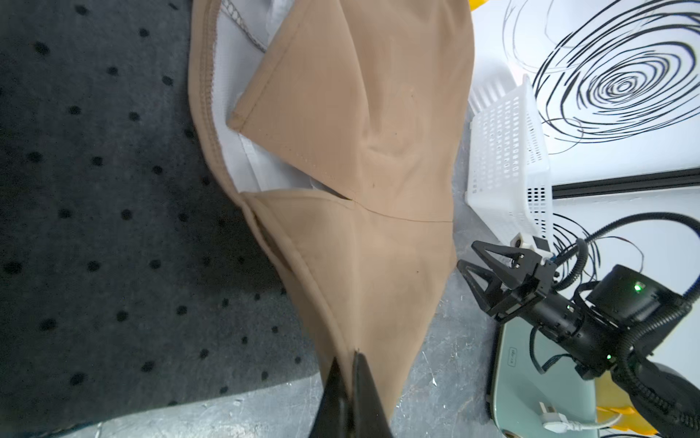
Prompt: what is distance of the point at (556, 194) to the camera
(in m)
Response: 0.759 metres

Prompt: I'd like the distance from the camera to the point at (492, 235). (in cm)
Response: 57.9 centimetres

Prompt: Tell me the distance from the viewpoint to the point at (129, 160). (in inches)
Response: 4.4 inches

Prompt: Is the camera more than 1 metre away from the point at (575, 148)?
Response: no

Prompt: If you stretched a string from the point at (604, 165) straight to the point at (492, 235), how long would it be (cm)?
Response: 38.1 centimetres

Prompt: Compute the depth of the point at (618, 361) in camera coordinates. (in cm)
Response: 29.0 centimetres

